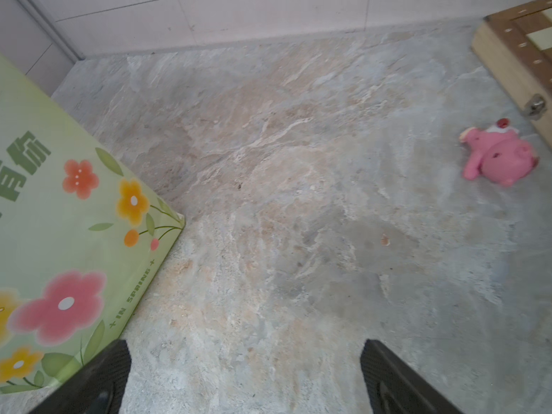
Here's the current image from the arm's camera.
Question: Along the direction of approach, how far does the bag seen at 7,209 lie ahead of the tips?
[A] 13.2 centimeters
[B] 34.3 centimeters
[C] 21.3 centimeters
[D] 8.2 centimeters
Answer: D

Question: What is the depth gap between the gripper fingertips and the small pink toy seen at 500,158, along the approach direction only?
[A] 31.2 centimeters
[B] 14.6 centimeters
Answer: B

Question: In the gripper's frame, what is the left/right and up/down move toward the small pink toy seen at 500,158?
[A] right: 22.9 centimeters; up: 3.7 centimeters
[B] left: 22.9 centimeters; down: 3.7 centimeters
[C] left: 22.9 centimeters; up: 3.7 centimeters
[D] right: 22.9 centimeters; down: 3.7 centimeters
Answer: A

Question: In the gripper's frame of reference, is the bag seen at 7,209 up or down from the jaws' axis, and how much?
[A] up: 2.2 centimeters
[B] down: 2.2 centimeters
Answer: A

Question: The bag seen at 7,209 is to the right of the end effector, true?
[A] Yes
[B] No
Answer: B

